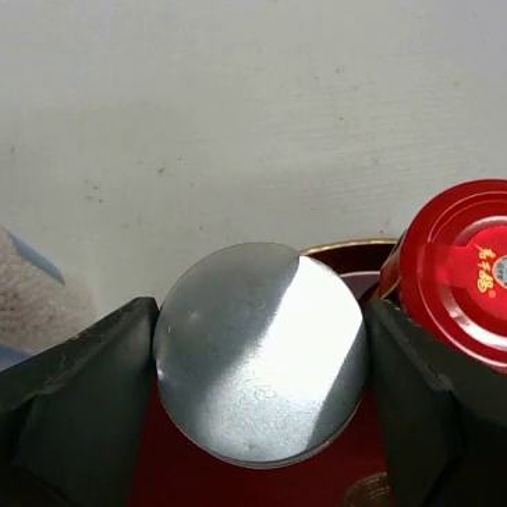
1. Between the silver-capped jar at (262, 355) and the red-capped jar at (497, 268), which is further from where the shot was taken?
The red-capped jar
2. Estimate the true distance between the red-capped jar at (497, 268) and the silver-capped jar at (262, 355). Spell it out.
Seventy-eight millimetres
